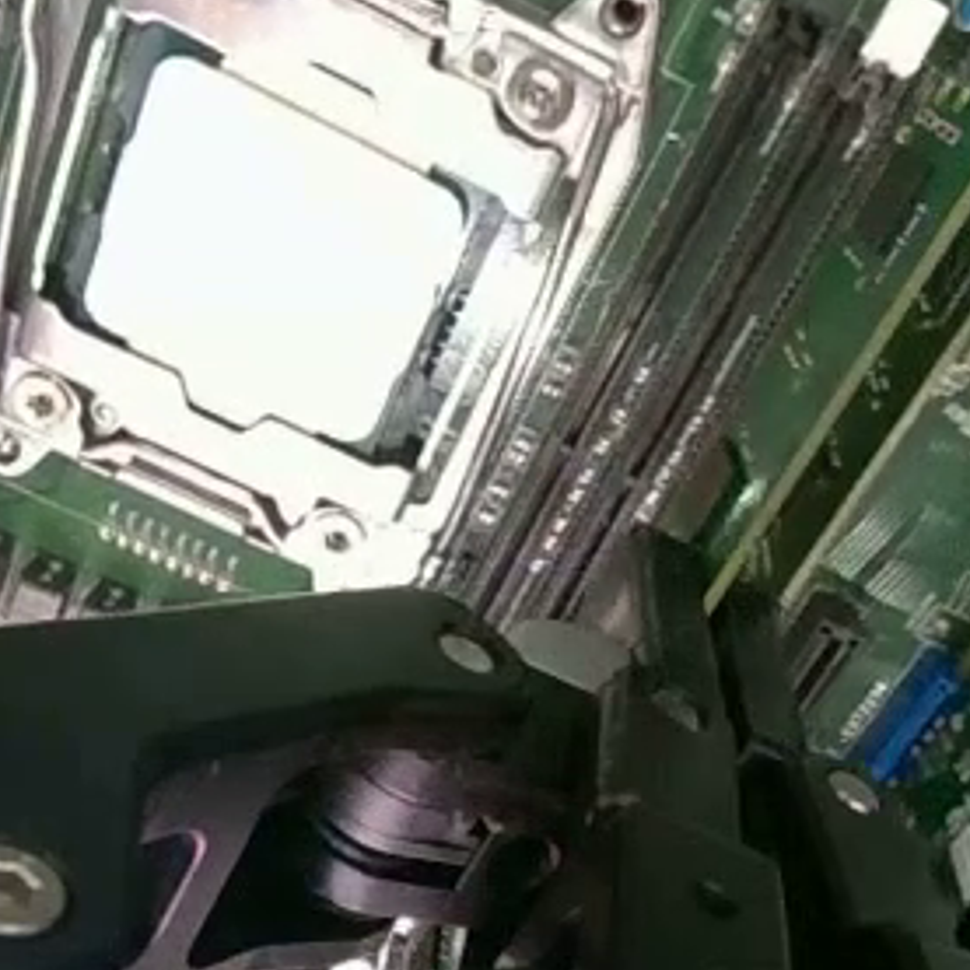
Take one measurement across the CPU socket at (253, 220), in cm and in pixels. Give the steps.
Real span: about 7.6 cm
Edge pixels: (10, 157), (566, 302)
Span in the image = sqrt((566 - 10)^2 + (302 - 157)^2) = 575 px
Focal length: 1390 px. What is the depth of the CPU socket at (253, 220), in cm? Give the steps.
Depth = focal length * real span / span in the image = 1390 * 7.6 / 575 = 18.4 cm
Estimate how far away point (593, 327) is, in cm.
19.1
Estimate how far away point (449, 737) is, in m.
0.11
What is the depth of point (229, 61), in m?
0.17
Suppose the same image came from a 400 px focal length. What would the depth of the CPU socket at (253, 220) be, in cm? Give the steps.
Depth = focal length * real span / span in the image = 400 * 7.6 / 575 = 5.3 cm
